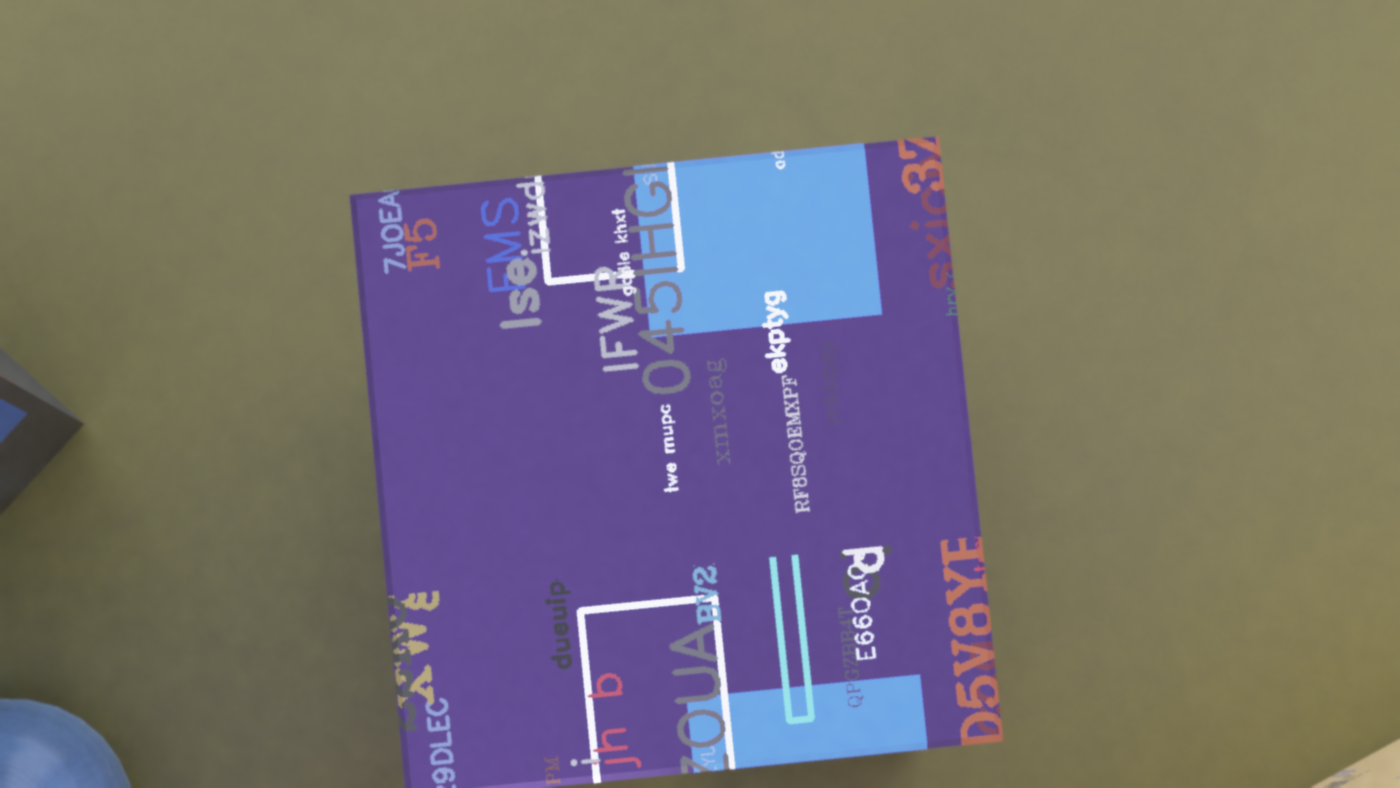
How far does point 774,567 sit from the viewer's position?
1.565 feet

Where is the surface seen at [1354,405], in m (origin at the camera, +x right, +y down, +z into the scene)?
(0.105, 0.002, 0.661)

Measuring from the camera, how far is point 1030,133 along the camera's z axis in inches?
26.18

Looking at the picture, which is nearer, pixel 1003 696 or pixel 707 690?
pixel 707 690

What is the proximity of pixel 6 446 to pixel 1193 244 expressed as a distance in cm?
19.2

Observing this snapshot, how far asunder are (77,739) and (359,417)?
71mm

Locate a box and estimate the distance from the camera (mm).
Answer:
[674,468], 478 mm

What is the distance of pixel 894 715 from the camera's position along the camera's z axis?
475 mm

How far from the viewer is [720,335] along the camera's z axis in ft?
1.57

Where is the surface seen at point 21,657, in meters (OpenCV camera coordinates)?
(-0.108, 0.042, 0.657)

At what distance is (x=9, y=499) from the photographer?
0.65 meters

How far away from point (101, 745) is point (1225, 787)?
177mm

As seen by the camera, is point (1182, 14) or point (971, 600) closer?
point (971, 600)

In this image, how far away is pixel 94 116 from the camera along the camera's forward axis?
665mm

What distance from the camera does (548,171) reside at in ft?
2.18

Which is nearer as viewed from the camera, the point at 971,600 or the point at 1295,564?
the point at 971,600

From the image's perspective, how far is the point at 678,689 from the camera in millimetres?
476

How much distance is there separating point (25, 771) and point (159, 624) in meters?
0.05
